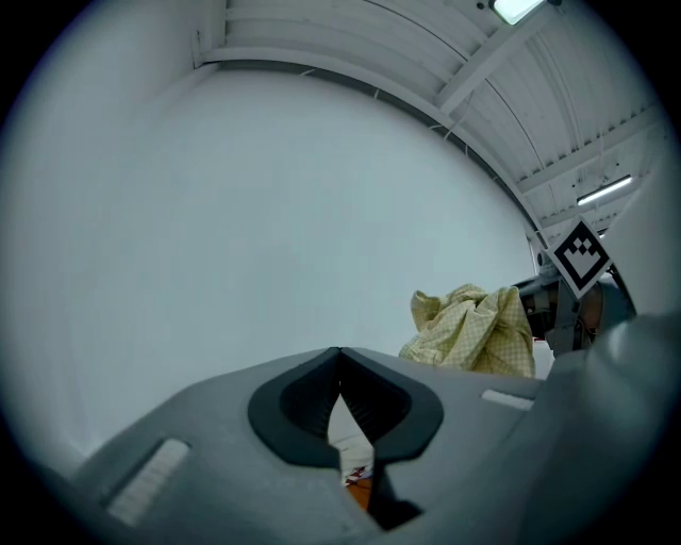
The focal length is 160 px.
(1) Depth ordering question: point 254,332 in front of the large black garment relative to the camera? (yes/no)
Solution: no large black garment in view
(2) Point to the bunched garment.
Solution: 475,329
(3) Compute the norm of the vector from point 333,160 to point 220,223.
Solution: 49.5 cm
(4) What's the depth of point 336,160 in this frame?
Solution: 60.2 cm
